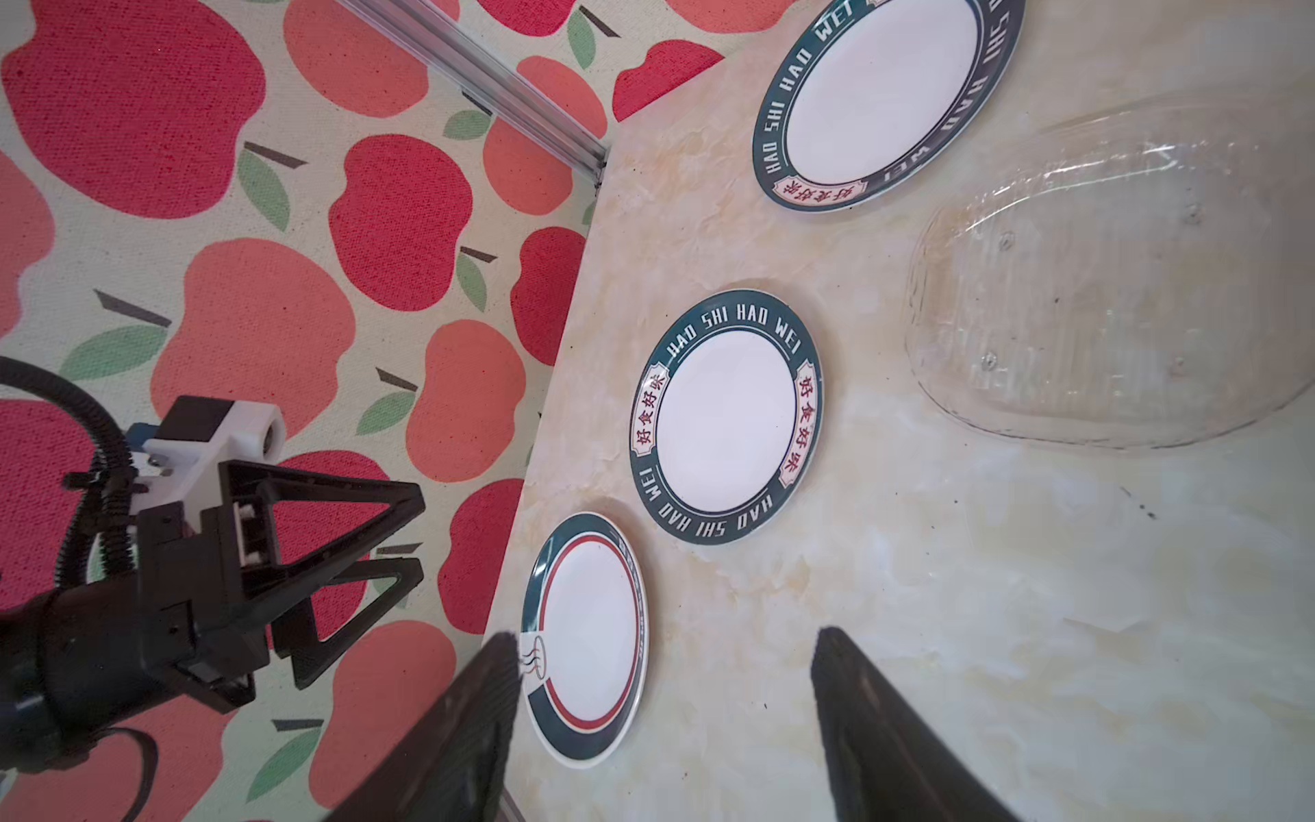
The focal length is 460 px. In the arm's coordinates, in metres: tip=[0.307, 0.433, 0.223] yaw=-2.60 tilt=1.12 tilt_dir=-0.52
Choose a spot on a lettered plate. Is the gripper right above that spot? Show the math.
Lettered plate: pixel (728, 395)
Where the gripper would land: (950, 633)
Error right in the picture ≈ -0.118 m
Error up in the picture ≈ 0.156 m
Picture right, in the arm's axes = (cos(yaw), sin(yaw)) = (cos(-2.60), sin(-2.60)) = (-0.857, -0.516)
Picture up, in the arm's axes = (-sin(yaw), cos(yaw)) = (0.516, -0.857)
Move = error right * picture right + error up * picture up = -0.118 * (-0.857, -0.516) + 0.156 * (0.516, -0.857) = (0.182, -0.073) m
New position = tip + move = (0.307, 0.433) + (0.182, -0.073) = (0.489, 0.360) m
Distance to move = sqrt(0.182^2 + (-0.073)^2) = 0.196 m
Lined up (within 0.02 m)? 0.196 >= 0.02, so no
